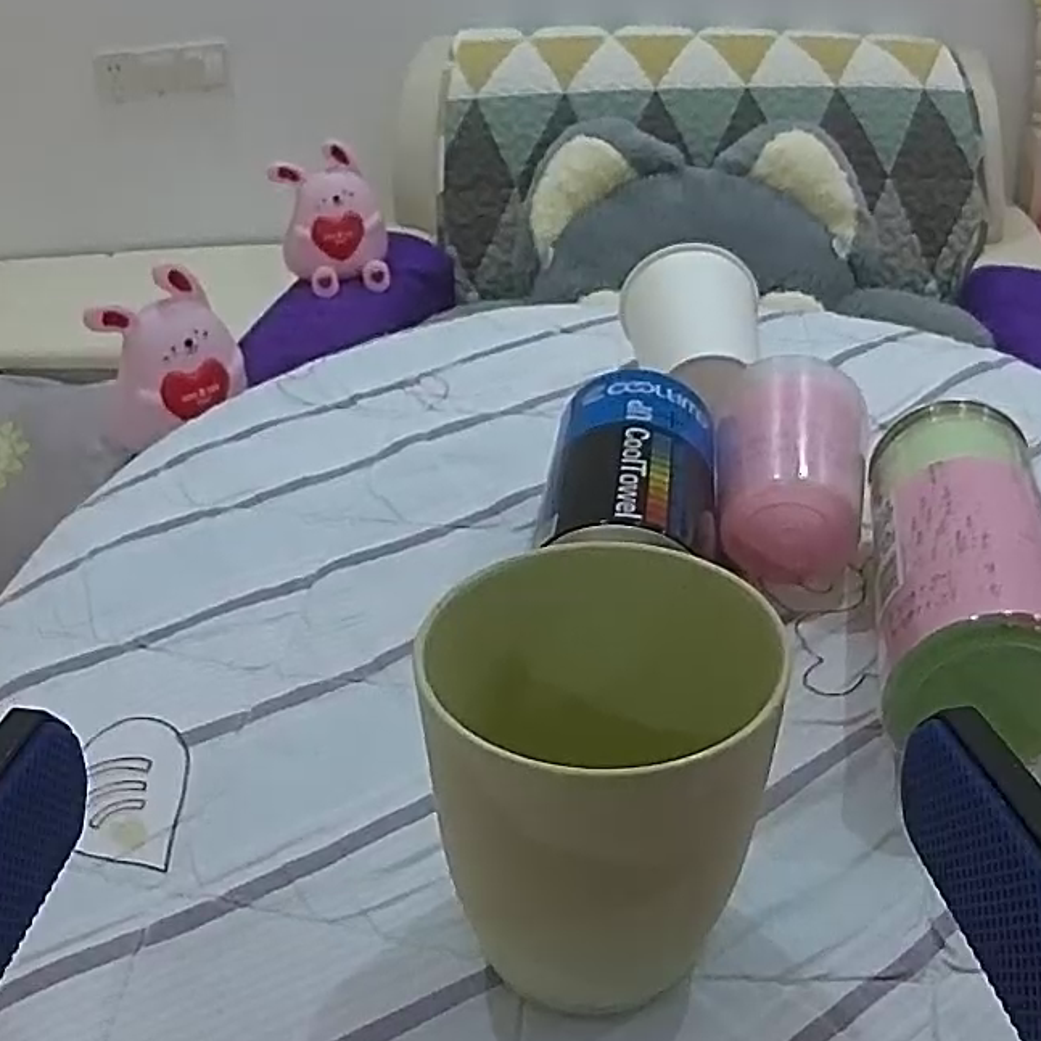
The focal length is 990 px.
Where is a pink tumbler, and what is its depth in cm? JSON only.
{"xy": [790, 480], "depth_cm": 33.5}
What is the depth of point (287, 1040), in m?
0.209
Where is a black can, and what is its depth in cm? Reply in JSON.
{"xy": [637, 436], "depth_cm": 34.5}
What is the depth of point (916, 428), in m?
0.338
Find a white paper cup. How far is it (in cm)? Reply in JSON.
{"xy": [691, 298], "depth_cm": 45.3}
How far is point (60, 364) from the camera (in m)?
1.212
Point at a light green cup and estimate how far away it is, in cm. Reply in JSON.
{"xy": [602, 691], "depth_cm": 23.3}
